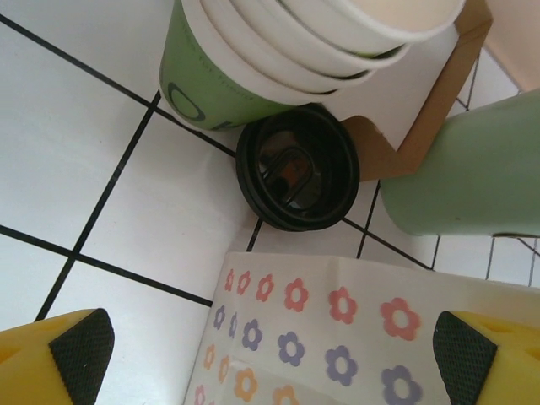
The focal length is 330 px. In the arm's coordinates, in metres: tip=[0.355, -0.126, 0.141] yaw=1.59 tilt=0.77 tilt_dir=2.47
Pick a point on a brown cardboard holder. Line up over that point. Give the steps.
Brown cardboard holder: pixel (439, 101)
Spot straight below the gripper: (159, 279)
Error right in the image ≈ 0.224 m
Error up in the image ≈ 0.145 m
Image right, in the arm's axes = (cos(yaw), sin(yaw)) = (cos(1.59), sin(1.59)) = (-0.019, 1.000)
Image up, in the arm's axes = (-sin(yaw), cos(yaw)) = (-1.000, -0.019)
Move = error right × image right + error up × image up = 0.224 × (-0.019, 1.000) + 0.145 × (-1.000, -0.019) = (-0.149, 0.221) m
New position = tip + move = (0.355, -0.126) + (-0.149, 0.221) = (0.206, 0.095) m
Length of the move = √((-0.149)² + 0.221²) = 0.267 m
Lined up to begin with (within 0.02 m)? 0.267 ≥ 0.02, so no
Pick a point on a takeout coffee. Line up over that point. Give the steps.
Takeout coffee: pixel (297, 166)
Spot straight below the gripper: (159, 279)
Error right in the image ≈ 0.088 m
Error up in the image ≈ 0.076 m
Image right, in the arm's axes = (cos(yaw), sin(yaw)) = (cos(1.59), sin(1.59)) = (-0.019, 1.000)
Image up, in the arm's axes = (-sin(yaw), cos(yaw)) = (-1.000, -0.019)
Move = error right × image right + error up × image up = 0.088 × (-0.019, 1.000) + 0.076 × (-1.000, -0.019) = (-0.078, 0.087) m
New position = tip + move = (0.355, -0.126) + (-0.078, 0.087) = (0.277, -0.039) m
Length of the move = √((-0.078)² + 0.087²) = 0.117 m
Lined up to begin with (within 0.02 m)? 0.117 ≥ 0.02, so no
